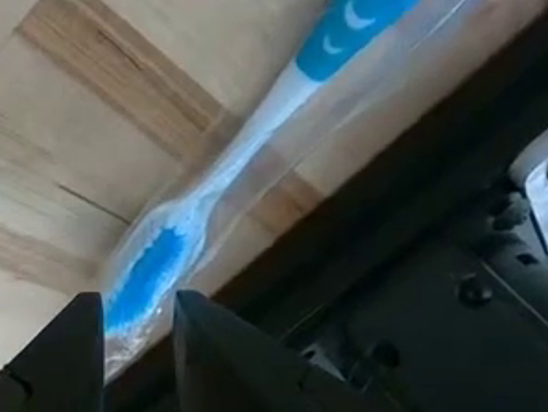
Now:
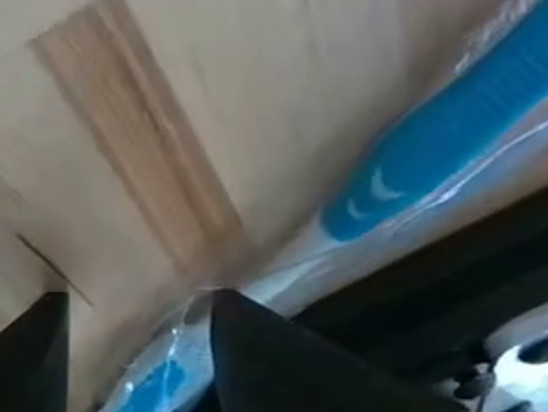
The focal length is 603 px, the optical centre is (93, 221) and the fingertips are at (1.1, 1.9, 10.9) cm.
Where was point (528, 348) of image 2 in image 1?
out of view
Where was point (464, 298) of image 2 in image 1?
[482, 140]
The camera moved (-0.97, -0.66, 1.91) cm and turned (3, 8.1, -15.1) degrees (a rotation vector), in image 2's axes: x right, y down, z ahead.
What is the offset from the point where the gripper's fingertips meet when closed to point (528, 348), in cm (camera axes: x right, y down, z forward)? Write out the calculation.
Same point in image 1: out of view, so can't triangulate
Depth ~ 12.1 cm
Right of the camera ~ 8.9 cm
Down from the camera ~ 2.6 cm
From the fingertips = (right, down, depth) - fingertips = (8.9, 2.6, 12.1) - (1.1, 1.9, 10.9) = (7.8, 0.7, 1.2) cm
Would the fingertips close on that exact spot? no
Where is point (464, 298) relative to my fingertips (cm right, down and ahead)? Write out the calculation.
Same point in image 1: (482, 140)
Lens distortion: small
With the camera's turn undone = (482, 140) rotated by (-3, -8.1, 15.1) degrees = (374, 262)
Disparity in x = 374 - 464 = -90 px
Pixels from centre = 374 - 93 = 281 px
Depth = (focal length * move right - pixels from centre * move ahead) / disparity = (603 * (-0.97) - 281 * 1.91) / (-90) = (-584.91 - 536.71) / (-90) = -1121.62 / (-90) = 12.5 cm
Right of the camera = (x - centre x) * depth / focal length = (464 - 93) * 12.5 / 603 = 7.7 cm
Down from the camera = (y - centre y) * depth / focal length = (298 - 221) * 12.5 / 603 = 1.6 cm
From the fingertips = (right, down, depth) - fingertips = (7.7, 1.6, 12.5) - (1.1, 1.9, 10.9) = (6.6, -0.3, 1.6) cm
Would the fingertips close on that exact spot? no
